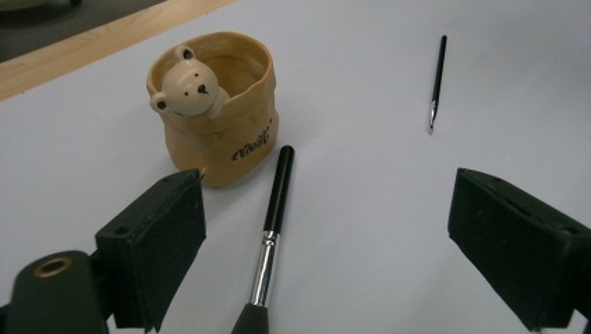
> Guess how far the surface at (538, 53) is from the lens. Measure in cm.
Roughly 33.1cm from the viewpoint.
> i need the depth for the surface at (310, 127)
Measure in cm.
26.3cm.
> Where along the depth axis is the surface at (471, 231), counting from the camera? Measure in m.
Close to 0.086m.
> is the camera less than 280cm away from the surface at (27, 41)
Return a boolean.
true
